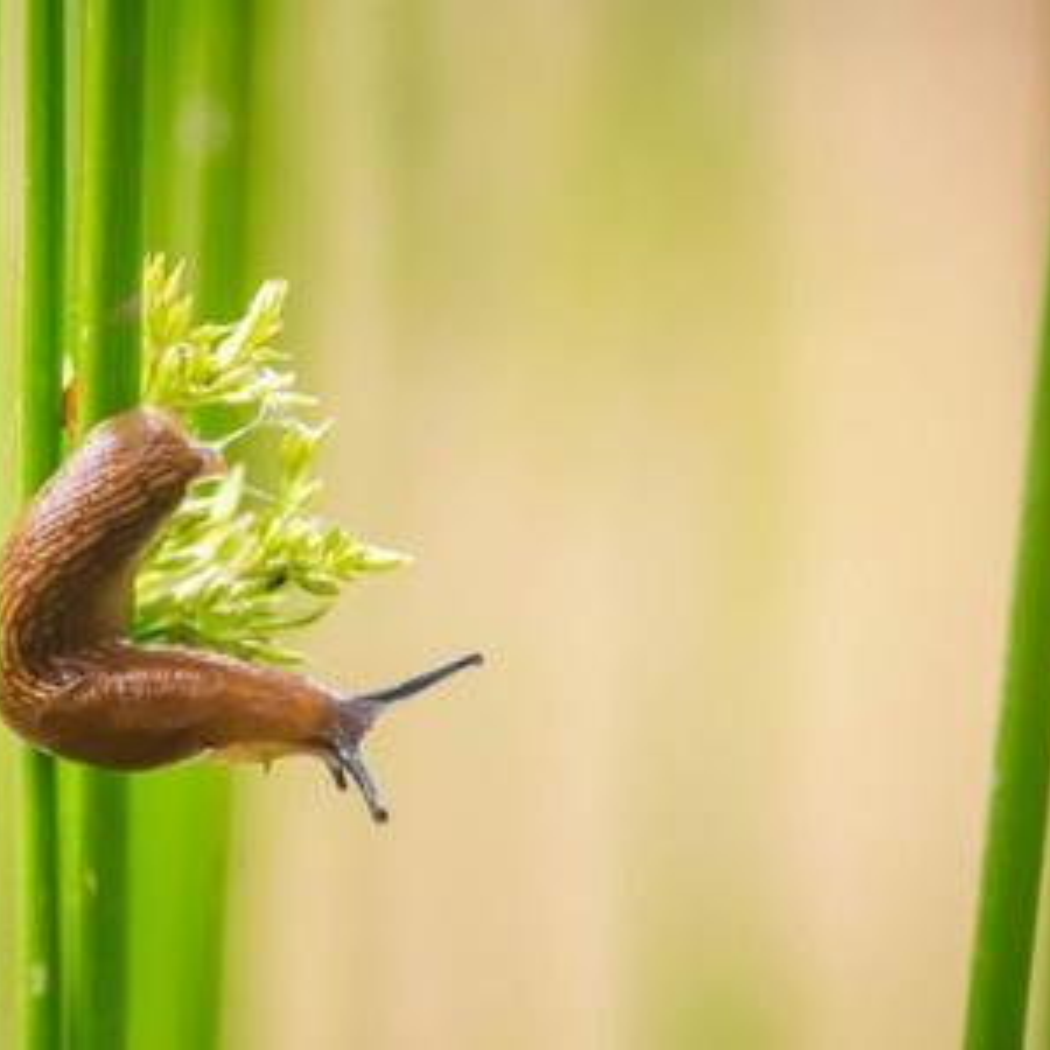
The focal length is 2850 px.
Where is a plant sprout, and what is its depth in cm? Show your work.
Pixel: (229, 516)
Edge pixels: (180, 267), (271, 663)
Span in pixels = √((271 − 180)² + (663 − 267)²) = 406 px
Physical span ≈ 2.1 cm
Depth = focal length × physical span ÷ span in pixels = 2850 × 2.1 ÷ 406 = 14.7 cm
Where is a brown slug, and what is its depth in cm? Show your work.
Pixel: (148, 680)
Edge pixels: (26, 516), (383, 820)
Span in pixels = √((383 − 26)² + (820 − 516)²) = 469 px
Physical span ≈ 2.4 cm
Depth = focal length × physical span ÷ span in pixels = 2850 × 2.4 ÷ 469 = 14.6 cm
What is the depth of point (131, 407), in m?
0.15
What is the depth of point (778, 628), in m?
0.18
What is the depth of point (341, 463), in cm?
19.6
